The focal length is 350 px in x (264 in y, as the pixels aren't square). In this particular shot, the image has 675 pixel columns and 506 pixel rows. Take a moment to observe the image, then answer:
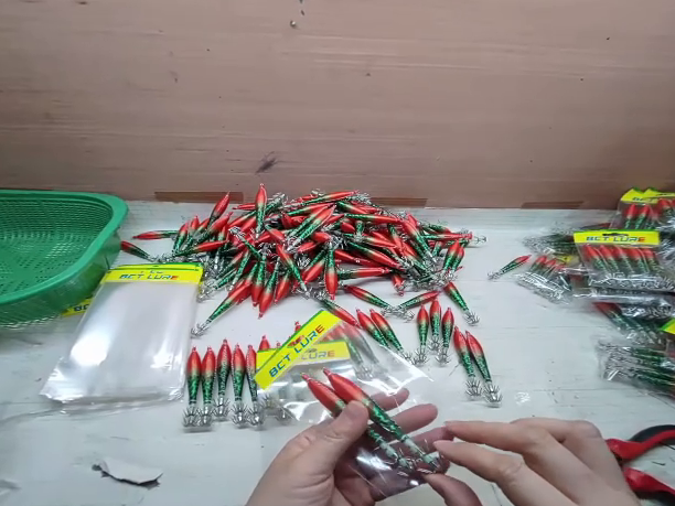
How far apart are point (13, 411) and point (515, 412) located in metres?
0.471

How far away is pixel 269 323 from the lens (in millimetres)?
396

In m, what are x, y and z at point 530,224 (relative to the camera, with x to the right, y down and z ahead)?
(0.324, -0.058, 0.602)

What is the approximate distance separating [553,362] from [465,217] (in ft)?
1.079

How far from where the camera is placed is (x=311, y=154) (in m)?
0.472

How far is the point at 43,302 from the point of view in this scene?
0.355 m

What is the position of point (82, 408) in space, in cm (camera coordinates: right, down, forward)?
(-23.5, 19.1, 29.3)

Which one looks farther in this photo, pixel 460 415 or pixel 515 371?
pixel 515 371

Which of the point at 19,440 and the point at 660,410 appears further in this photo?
the point at 660,410

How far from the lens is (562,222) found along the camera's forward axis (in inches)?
23.39

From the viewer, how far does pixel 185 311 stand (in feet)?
1.269

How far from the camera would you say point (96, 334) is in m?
0.337

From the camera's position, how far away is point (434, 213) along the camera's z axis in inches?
22.49

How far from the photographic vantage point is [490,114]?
1.474 feet

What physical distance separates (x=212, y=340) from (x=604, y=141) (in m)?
0.586

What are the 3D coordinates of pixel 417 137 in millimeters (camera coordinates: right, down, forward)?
(100, -188, 466)

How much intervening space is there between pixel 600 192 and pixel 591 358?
0.345m

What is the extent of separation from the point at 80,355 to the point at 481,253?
537 mm

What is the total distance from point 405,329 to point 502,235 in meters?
0.315

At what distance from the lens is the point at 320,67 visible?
1.289 feet
